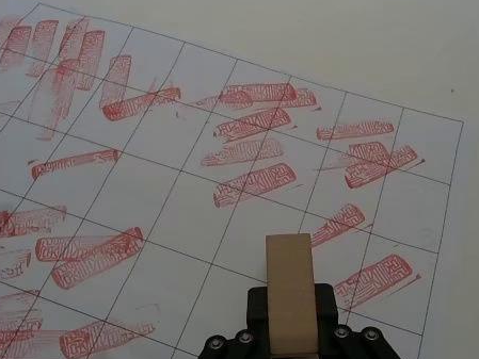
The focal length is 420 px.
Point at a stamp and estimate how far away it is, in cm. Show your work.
Position in the image: (125, 245)
Opposite edges: (54, 283), (142, 236)
Apparent size = sqrt((142 - 54)^2 + (283 - 236)^2) = 100 px
Actual size ≈ 4.3 cm
Depth = focal length * actual size / apparent size = 420 * 4.3 / 100 = 18.1 cm
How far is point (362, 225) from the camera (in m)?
0.20
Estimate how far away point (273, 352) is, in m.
0.16
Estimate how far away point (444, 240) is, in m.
0.20
